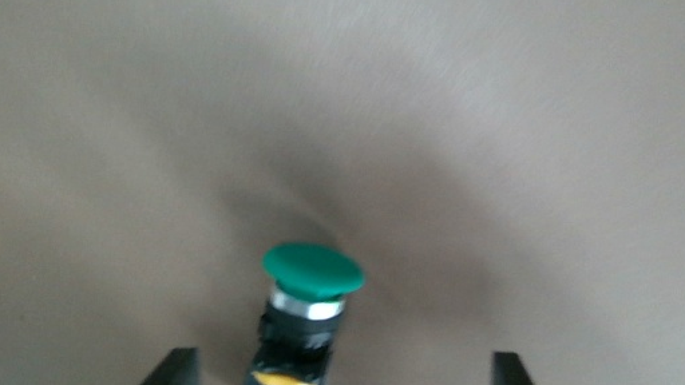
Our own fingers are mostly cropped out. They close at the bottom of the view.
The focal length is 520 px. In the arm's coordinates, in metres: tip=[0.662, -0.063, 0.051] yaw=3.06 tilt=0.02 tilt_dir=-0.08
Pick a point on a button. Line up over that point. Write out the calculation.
Button: at (312, 274)
Going straight down, the gripper lands at: (360, 301)
Gap right in the image ≈ -0.017 m
Gap up in the image ≈ 0.020 m
Image right, in the arm's axes = (cos(yaw), sin(yaw)) = (cos(3.06), sin(3.06)) = (-0.997, 0.082)
Image up, in the arm's axes = (-sin(yaw), cos(yaw)) = (-0.082, -0.997)
Move = gap right · image right + gap up · image up = -0.017 · (-0.997, 0.082) + 0.020 · (-0.082, -0.997) = (0.015, -0.021) m
Goal = tip + move = (0.662, -0.063) + (0.015, -0.021) = (0.677, -0.084) m
Distance to move = √(0.015² + (-0.021)²) = 0.026 m
Lined up before moving (within 0.02 m)? 0.026 ≥ 0.02, so no
